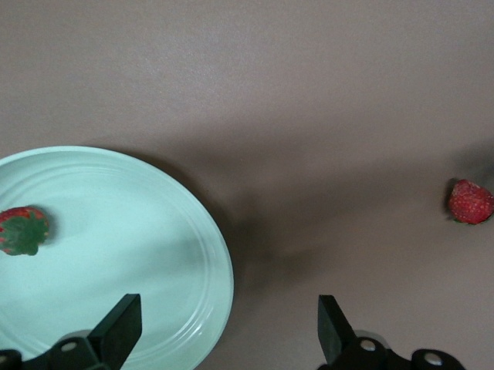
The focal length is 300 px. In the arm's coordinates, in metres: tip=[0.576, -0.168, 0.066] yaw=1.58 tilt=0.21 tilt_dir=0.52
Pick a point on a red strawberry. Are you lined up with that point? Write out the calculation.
Red strawberry: at (471, 202)
Going straight down, the gripper lands at: (227, 260)
Error right in the image ≈ 0.182 m
Error up in the image ≈ 0.031 m
Image right, in the arm's axes = (cos(yaw), sin(yaw)) = (cos(1.58), sin(1.58)) = (-0.009, 1.000)
Image up, in the arm's axes = (-sin(yaw), cos(yaw)) = (-1.000, -0.009)
Move = error right · image right + error up · image up = 0.182 · (-0.009, 1.000) + 0.031 · (-1.000, -0.009) = (-0.033, 0.182) m
Target = tip + move = (0.576, -0.168) + (-0.033, 0.182) = (0.543, 0.014) m
Length of the move = √((-0.033)² + 0.182²) = 0.185 m
Lined up (within 0.02 m)? 0.185 ≥ 0.02, so no
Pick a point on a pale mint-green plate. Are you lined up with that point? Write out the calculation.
Pale mint-green plate: at (131, 231)
Going straight down, the gripper lands at: (227, 260)
Error right in the image ≈ -0.069 m
Error up in the image ≈ 0.017 m
Image right, in the arm's axes = (cos(yaw), sin(yaw)) = (cos(1.58), sin(1.58)) = (-0.009, 1.000)
Image up, in the arm's axes = (-sin(yaw), cos(yaw)) = (-1.000, -0.009)
Move = error right · image right + error up · image up = -0.069 · (-0.009, 1.000) + 0.017 · (-1.000, -0.009) = (-0.016, -0.069) m
Target = tip + move = (0.576, -0.168) + (-0.016, -0.069) = (0.560, -0.237) m
Length of the move = √((-0.016)² + (-0.069)²) = 0.071 m
Lined up (within 0.02 m)? 0.071 ≥ 0.02, so no
